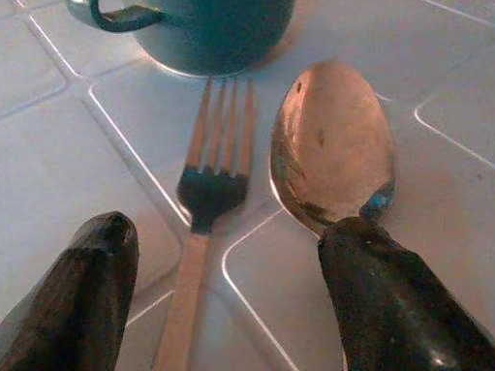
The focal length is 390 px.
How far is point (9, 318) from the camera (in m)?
0.07
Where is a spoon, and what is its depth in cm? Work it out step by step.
Pixel: (333, 148)
Endpoints: (270, 165), (388, 128)
Apparent size = sqrt((388 - 270)^2 + (165 - 128)^2) = 124 px
Real size: about 3.9 cm
Distance = focal length * real size / apparent size = 390 * 3.9 / 124 = 12.3 cm
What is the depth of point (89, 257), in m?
0.07
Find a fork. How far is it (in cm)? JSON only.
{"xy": [196, 246], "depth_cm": 11.7}
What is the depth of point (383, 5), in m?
0.22
